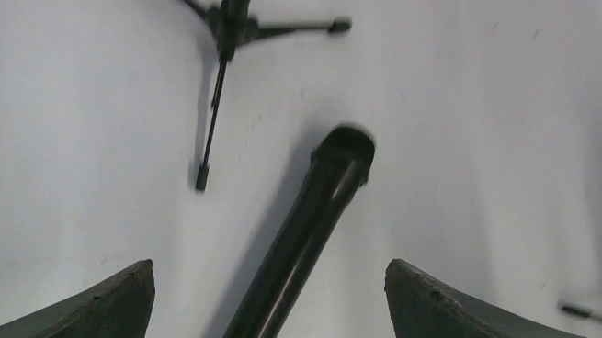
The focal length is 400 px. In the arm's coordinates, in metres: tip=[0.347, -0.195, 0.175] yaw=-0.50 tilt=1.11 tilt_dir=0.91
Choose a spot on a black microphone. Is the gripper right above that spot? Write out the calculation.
Black microphone: at (286, 275)
Going straight down, the gripper lands at: (210, 289)
Error right in the picture ≈ 0.050 m
Error up in the picture ≈ 0.009 m
Picture right, in the arm's axes = (cos(yaw), sin(yaw)) = (cos(-0.50), sin(-0.50)) = (0.878, -0.479)
Picture up, in the arm's axes = (-sin(yaw), cos(yaw)) = (0.479, 0.878)
Move = error right × picture right + error up × picture up = 0.050 × (0.878, -0.479) + 0.009 × (0.479, 0.878) = (0.048, -0.016) m
New position = tip + move = (0.347, -0.195) + (0.048, -0.016) = (0.395, -0.211) m
Distance to move = √(0.048² + (-0.016)²) = 0.051 m
Lined up (within 0.02 m)? 0.051 ≥ 0.02, so no
